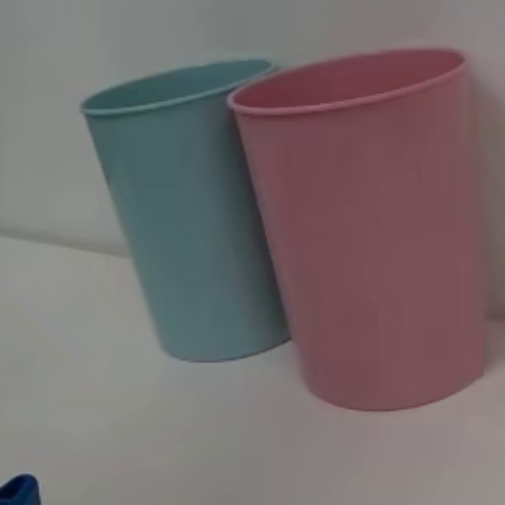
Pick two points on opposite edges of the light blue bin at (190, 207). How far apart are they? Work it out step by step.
Actual size ≈ 26.3 cm
Opposite edges: (174, 71), (225, 361)
Size in pixels = sqrt((225 - 174)^2 + (361 - 71)^2) = 294 px
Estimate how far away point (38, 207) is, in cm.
98.2
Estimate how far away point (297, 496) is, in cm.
48.0
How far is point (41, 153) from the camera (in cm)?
93.2
